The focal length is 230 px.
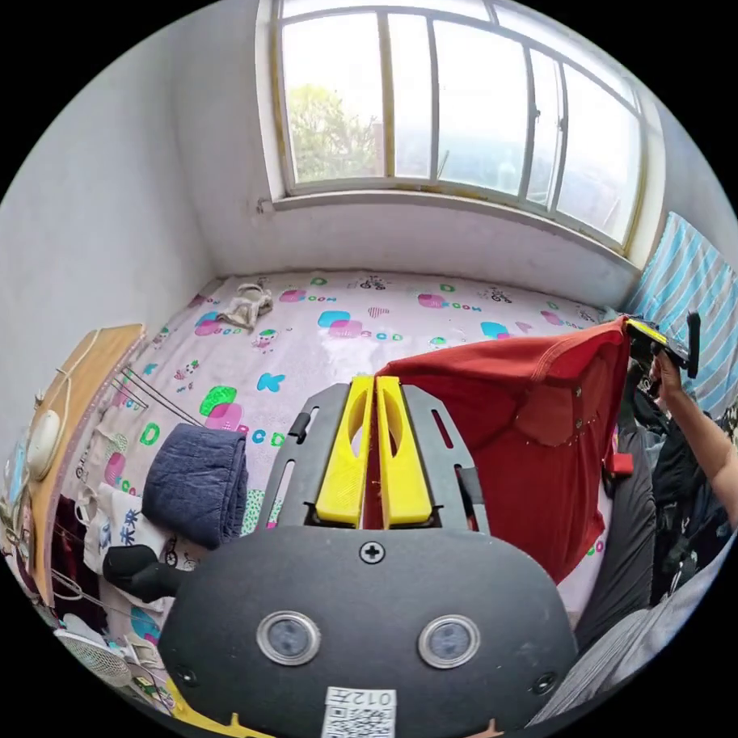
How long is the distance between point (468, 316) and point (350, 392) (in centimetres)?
88.6

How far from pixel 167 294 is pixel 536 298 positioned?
1939 millimetres

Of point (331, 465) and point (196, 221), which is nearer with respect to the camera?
point (331, 465)

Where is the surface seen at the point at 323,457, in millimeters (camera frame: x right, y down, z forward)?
(-16, 31, 76)

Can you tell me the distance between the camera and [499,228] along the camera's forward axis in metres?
0.874

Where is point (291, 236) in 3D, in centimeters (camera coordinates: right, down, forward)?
(-39.3, -68.4, 102.4)

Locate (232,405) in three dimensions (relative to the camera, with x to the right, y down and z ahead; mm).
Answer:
(-387, 99, 572)

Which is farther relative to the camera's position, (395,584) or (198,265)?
(198,265)

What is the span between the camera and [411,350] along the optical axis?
0.719 m

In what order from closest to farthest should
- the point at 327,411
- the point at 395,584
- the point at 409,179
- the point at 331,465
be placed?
the point at 395,584, the point at 331,465, the point at 327,411, the point at 409,179

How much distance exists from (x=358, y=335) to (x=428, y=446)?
28.10 inches

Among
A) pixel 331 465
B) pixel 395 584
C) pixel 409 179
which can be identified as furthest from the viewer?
pixel 409 179

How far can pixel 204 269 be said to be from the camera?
1089 millimetres

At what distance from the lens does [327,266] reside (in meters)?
1.147

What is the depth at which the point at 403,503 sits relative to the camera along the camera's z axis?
0.202ft

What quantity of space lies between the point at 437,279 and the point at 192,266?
1353 millimetres

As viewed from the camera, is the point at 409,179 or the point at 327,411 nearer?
the point at 327,411

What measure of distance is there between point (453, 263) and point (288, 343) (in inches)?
35.41

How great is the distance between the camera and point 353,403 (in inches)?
4.02

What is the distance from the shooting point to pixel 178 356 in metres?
0.721

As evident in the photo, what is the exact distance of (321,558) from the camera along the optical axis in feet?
0.139

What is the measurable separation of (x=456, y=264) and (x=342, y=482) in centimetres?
123.8

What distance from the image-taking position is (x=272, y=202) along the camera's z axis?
0.884 metres
